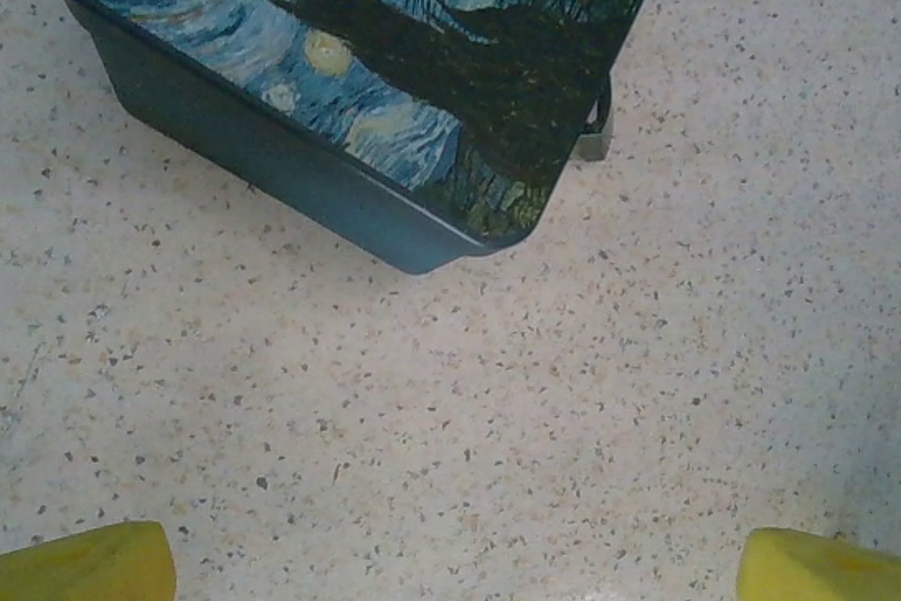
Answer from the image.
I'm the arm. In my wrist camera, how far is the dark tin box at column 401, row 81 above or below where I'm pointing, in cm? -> Go 5.4 centimeters up.
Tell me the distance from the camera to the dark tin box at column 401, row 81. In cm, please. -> Looks like 15.9 centimeters.
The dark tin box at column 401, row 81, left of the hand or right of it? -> Left, judging by the image.
